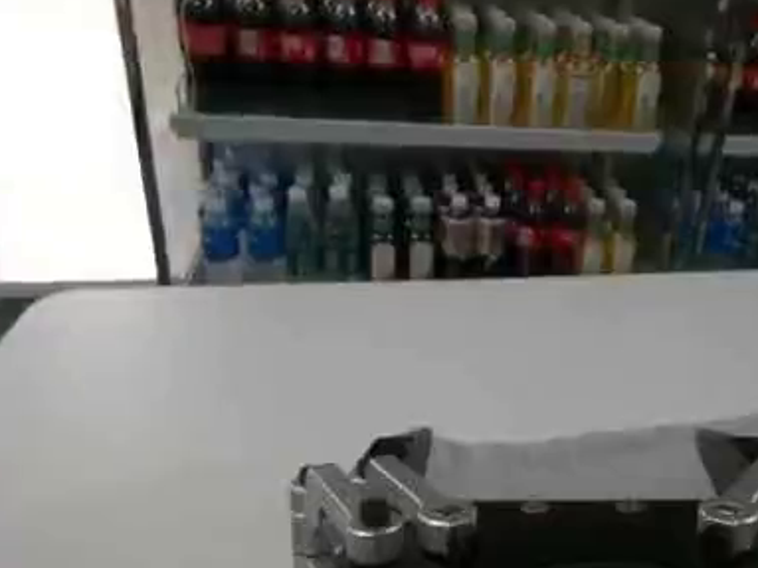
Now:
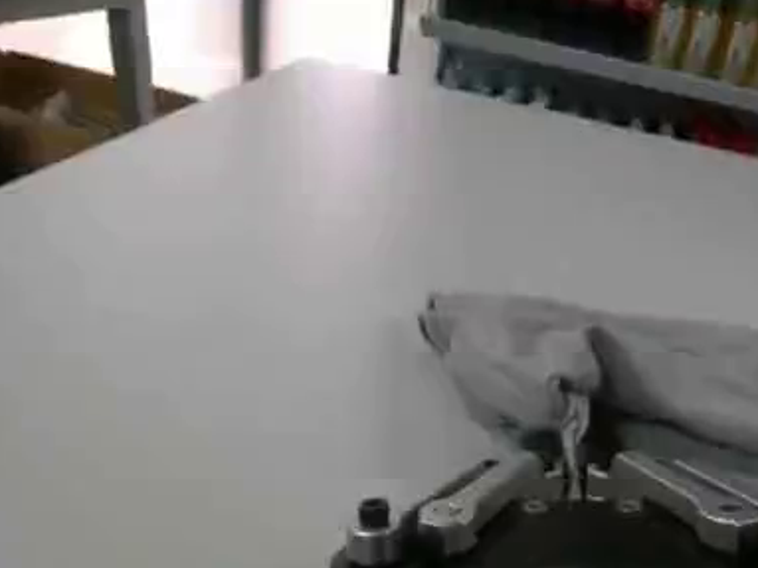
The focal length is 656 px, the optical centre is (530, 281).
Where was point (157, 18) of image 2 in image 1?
out of view
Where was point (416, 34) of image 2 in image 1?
[168, 136]
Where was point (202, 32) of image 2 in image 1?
out of view
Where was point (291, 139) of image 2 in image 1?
[90, 526]
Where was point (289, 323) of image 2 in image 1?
out of view
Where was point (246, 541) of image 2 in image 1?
out of view
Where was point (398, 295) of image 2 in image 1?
out of view
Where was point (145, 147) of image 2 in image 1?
out of view
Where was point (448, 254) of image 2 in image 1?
out of view
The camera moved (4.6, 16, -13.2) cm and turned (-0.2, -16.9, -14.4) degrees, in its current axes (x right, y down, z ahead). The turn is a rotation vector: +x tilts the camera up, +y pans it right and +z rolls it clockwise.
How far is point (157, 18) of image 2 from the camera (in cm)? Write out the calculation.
Match in image 1: out of view, so can't triangulate
Depth by eye ≈ 201.4 cm
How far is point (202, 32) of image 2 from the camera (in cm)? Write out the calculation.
Match in image 1: out of view, so can't triangulate
Depth by eye ≈ 201.5 cm
